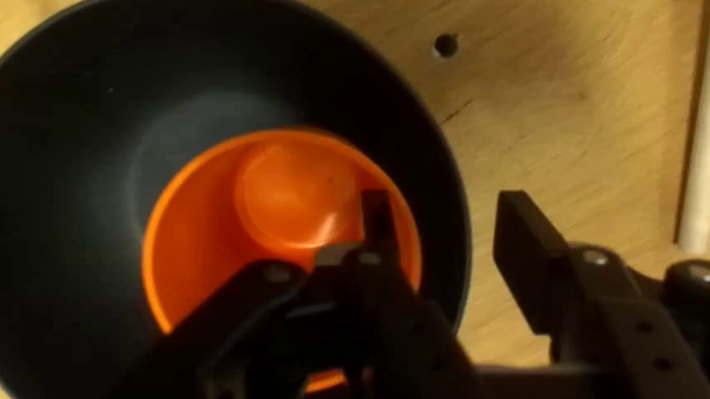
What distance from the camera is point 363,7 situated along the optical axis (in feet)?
0.774

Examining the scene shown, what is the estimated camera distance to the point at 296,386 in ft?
0.400

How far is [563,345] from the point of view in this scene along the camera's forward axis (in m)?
0.127

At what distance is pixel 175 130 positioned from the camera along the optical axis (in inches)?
9.92

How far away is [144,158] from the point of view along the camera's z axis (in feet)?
0.847

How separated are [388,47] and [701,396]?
0.599 ft

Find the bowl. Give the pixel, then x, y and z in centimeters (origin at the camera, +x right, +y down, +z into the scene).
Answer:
(50, 115), at (-11.2, -3.1, 22.1)

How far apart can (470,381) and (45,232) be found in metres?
0.215

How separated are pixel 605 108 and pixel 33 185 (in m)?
0.226

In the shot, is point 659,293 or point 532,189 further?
point 532,189

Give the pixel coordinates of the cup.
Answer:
(292, 192)

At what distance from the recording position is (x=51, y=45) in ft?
0.632

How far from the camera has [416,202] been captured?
21.2 cm

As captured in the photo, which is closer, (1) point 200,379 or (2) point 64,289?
(1) point 200,379

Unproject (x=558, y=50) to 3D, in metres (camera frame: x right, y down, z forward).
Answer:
(0.079, -0.058, 0.239)

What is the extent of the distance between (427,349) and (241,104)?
175mm

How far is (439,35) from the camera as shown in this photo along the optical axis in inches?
9.39

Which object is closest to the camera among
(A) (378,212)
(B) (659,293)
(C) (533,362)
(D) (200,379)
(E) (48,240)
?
(D) (200,379)

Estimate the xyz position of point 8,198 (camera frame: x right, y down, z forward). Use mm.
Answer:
(-131, 0, 228)
